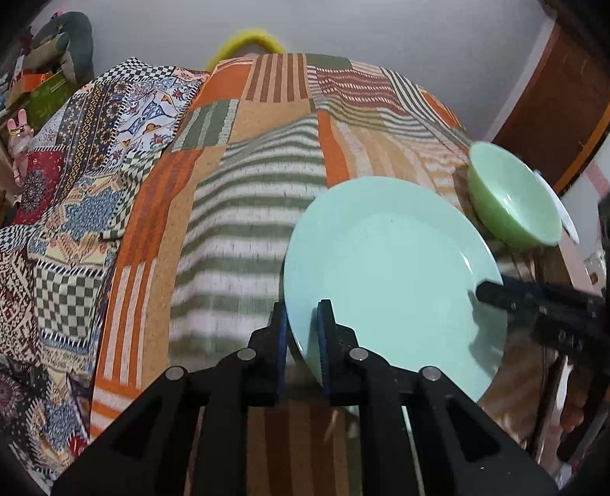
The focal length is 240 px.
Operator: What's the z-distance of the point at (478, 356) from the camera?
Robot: Somewhere near 0.126 meters.
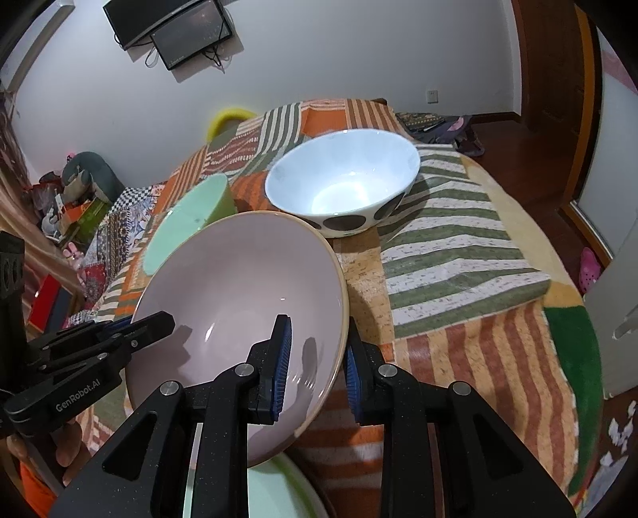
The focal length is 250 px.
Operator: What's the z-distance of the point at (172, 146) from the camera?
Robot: Somewhere near 1.226 meters.
